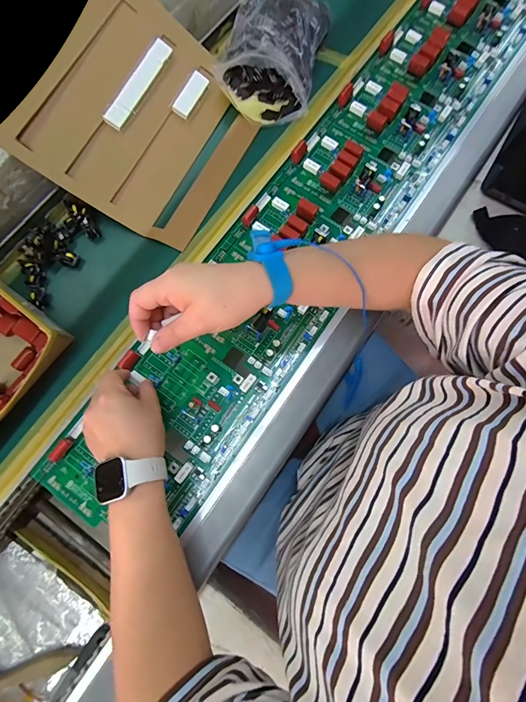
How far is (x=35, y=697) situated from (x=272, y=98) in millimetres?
817

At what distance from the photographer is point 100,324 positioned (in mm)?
437

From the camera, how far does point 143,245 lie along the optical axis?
44.9 centimetres

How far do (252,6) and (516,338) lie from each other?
1.771 ft

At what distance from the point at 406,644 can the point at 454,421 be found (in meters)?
0.14

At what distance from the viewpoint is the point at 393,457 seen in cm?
26.7

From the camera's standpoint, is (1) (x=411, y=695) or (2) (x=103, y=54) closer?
(1) (x=411, y=695)

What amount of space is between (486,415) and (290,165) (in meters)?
0.40

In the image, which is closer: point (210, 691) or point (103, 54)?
point (210, 691)

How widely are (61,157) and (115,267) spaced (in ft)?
0.48

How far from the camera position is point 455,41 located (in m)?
0.52

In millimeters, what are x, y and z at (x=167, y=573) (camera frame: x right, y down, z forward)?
(-83, 191, 293)

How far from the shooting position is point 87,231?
436mm

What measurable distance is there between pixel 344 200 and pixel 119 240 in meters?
0.31

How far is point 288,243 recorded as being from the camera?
0.29 m

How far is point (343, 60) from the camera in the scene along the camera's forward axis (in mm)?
501

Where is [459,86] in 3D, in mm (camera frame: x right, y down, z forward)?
(285, -383, 495)

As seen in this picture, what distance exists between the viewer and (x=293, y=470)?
1.836 feet

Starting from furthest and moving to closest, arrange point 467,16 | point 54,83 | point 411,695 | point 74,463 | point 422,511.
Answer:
point 467,16 > point 54,83 > point 74,463 > point 422,511 > point 411,695

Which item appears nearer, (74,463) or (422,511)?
(422,511)

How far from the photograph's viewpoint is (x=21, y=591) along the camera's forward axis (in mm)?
421

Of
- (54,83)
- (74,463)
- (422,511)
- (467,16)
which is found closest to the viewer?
(422,511)

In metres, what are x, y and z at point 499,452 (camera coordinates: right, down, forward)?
(0.148, 0.064, 0.214)
